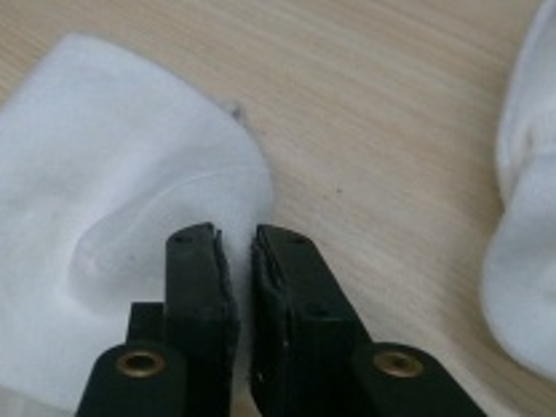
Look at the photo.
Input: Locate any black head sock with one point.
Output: No black head sock in view, so I can't say.
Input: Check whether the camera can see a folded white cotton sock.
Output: yes
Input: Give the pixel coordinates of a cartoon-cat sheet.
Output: This image doesn't seem to have a cartoon-cat sheet in it.
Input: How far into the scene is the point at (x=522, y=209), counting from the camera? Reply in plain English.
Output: About 4.8 inches.
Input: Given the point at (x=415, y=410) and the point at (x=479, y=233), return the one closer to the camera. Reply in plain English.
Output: The point at (x=415, y=410) is closer.
